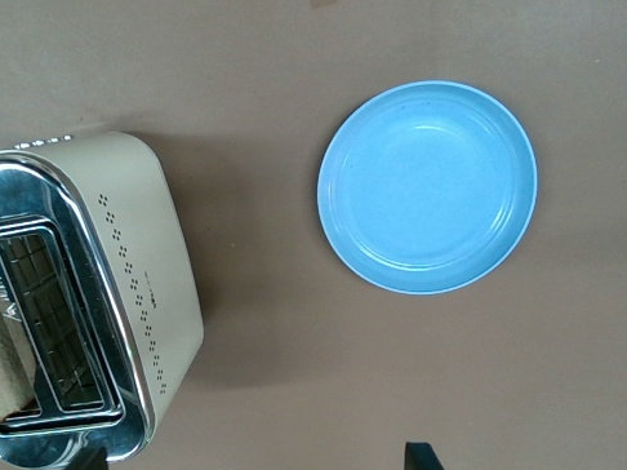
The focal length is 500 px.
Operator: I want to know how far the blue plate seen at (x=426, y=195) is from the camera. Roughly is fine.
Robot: Somewhere near 0.48m.
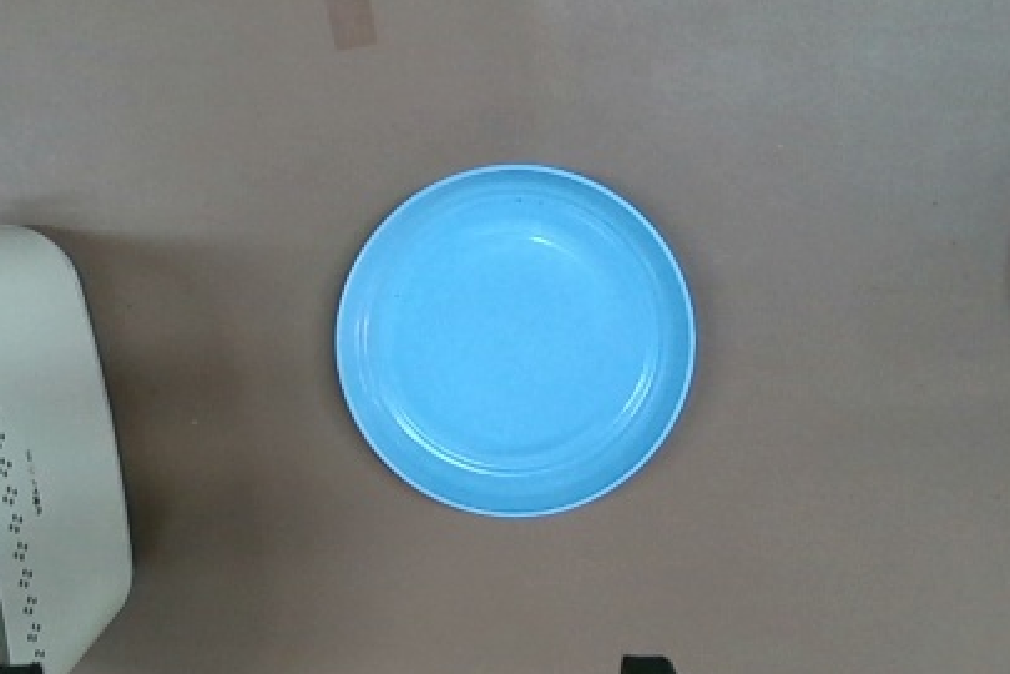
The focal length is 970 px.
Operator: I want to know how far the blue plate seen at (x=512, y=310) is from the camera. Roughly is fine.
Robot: Somewhere near 0.55m.
